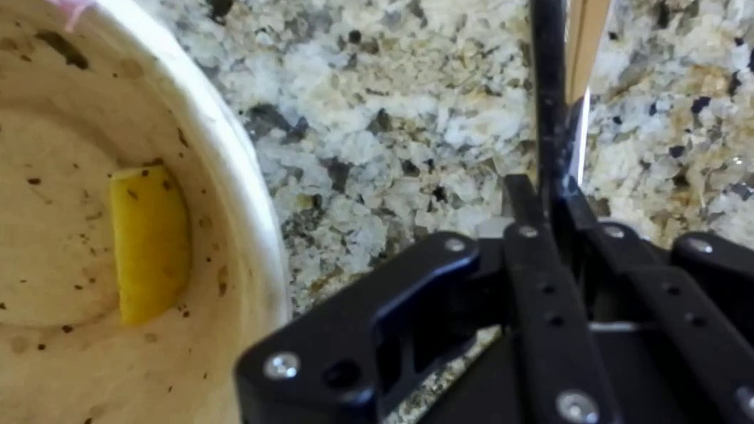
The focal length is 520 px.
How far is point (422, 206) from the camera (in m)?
0.205
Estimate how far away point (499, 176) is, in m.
0.205
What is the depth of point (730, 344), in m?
0.081
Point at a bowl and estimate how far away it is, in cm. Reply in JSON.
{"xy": [106, 104], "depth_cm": 17.8}
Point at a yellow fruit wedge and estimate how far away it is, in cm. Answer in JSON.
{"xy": [150, 219], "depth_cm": 17.6}
